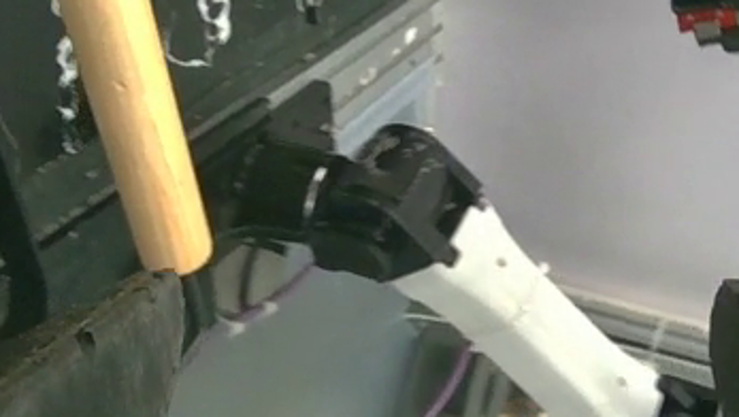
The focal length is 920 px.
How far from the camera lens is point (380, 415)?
0.935 meters

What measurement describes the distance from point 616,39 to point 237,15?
1.097 feet

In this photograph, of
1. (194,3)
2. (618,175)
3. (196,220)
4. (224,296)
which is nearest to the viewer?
(196,220)

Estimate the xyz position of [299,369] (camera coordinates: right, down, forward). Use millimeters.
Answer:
(-54, 128, 750)

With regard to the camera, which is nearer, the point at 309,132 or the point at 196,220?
the point at 196,220

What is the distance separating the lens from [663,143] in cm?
77.5

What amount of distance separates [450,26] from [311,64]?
20.3 centimetres

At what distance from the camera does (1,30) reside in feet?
1.376

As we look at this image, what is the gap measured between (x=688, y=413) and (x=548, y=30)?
341mm

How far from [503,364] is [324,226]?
0.142 metres

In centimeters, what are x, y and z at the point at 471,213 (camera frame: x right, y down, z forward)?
(6.2, 0.3, 54.5)

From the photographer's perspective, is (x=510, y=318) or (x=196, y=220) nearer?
(x=196, y=220)

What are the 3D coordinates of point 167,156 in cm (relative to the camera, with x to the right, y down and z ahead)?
(-4.7, -1.3, 22.3)

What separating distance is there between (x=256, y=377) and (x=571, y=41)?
0.375 meters

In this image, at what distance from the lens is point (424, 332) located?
0.981m

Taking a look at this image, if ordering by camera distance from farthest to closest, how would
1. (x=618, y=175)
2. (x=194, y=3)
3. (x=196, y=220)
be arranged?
(x=618, y=175)
(x=194, y=3)
(x=196, y=220)

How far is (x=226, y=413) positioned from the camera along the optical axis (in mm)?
666

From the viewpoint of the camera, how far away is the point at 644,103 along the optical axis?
0.764 metres

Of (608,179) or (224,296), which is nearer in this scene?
(224,296)

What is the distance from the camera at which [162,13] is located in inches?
20.05

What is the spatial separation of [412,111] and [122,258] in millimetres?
357

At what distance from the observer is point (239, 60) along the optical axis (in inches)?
22.98

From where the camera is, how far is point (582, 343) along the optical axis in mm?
569
